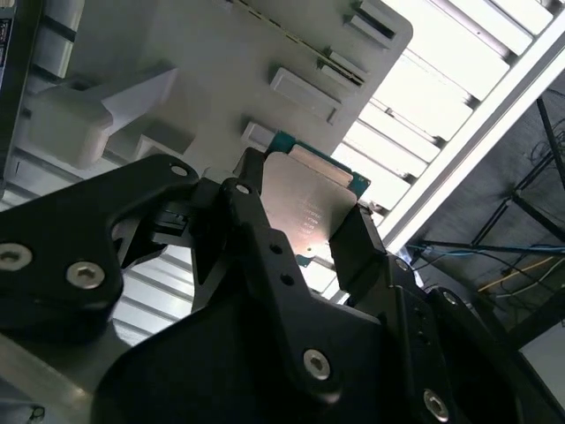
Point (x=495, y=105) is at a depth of 11.2 in.
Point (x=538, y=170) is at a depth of 45.8 in.
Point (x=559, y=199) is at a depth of 48.5 in.
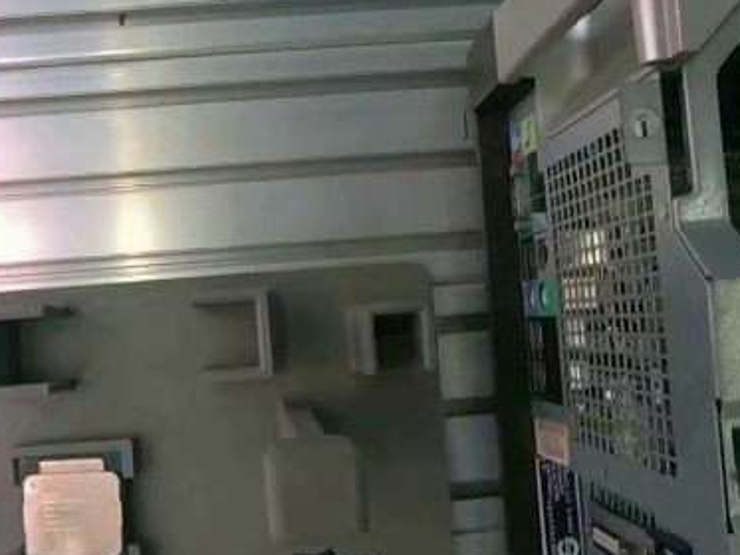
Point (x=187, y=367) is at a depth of 14.1 in.
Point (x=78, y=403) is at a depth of 13.8 in.
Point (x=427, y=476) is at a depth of 14.6 in.
